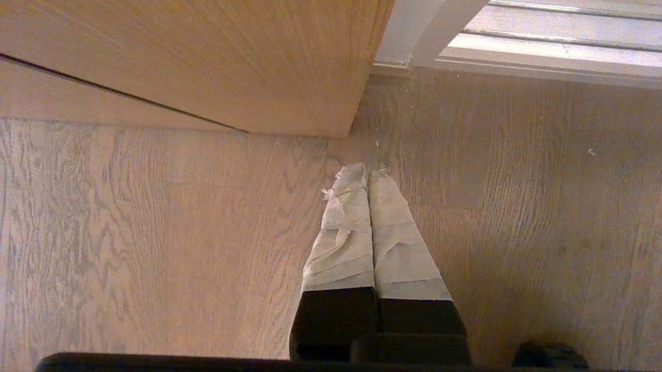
Determine whether point [551, 95] is located at a distance greater than 400 millimeters from the camera.
A) Yes
B) No
Answer:
A) Yes
distance camera point [281, 109]
A) 731 millimeters
B) 249 millimeters
C) 511 millimeters
D) 357 millimeters
Answer:
B) 249 millimeters
Is point [45, 176] nearer than 300 millimeters to the camera or not?
A) Yes
B) No
Answer:
B) No
Point [7, 319] is how far from the camera?
A) 165 millimeters
B) 574 millimeters
C) 308 millimeters
Answer:
B) 574 millimeters
distance from camera to point [507, 192]?
A) 543 millimeters
B) 282 millimeters
Answer:
A) 543 millimeters
How far is point [181, 258] located from point [7, 319]?
A) 593 millimeters
B) 328 millimeters
Answer:
B) 328 millimeters
